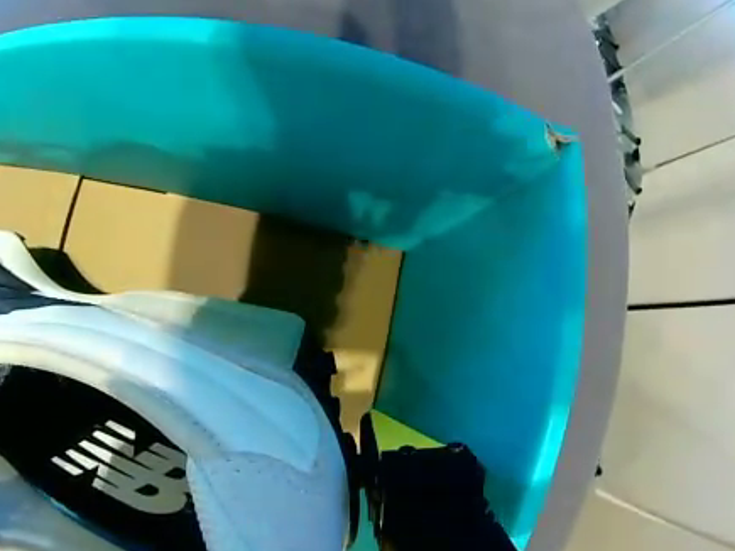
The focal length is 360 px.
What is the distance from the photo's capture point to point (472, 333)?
4.76 inches

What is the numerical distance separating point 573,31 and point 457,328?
1.439 feet

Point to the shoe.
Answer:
(139, 369)

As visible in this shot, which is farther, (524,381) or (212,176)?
(212,176)

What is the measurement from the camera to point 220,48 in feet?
0.222

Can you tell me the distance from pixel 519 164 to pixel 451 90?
0.106 ft

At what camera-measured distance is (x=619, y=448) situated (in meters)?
0.937

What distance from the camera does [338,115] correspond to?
0.093m

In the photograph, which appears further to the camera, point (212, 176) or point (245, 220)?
point (245, 220)

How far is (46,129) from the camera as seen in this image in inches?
4.14

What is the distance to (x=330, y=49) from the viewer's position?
0.071 metres

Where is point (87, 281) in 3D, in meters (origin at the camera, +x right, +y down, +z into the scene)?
(-0.166, 0.004, 0.165)

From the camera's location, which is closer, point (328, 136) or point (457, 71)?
point (328, 136)

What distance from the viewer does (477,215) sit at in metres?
0.133

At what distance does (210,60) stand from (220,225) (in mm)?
129

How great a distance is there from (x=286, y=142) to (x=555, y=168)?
0.279 feet

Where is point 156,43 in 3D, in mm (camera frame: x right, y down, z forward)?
(-51, -59, 64)

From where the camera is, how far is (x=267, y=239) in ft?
0.643
